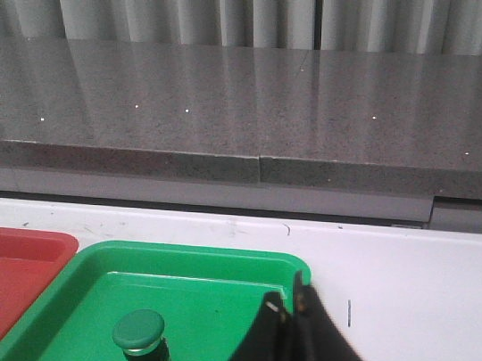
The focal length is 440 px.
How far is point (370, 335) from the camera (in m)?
0.423
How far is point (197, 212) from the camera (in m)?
0.616
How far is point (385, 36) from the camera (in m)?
1.064
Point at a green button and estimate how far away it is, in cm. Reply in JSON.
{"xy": [139, 329], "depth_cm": 32.4}
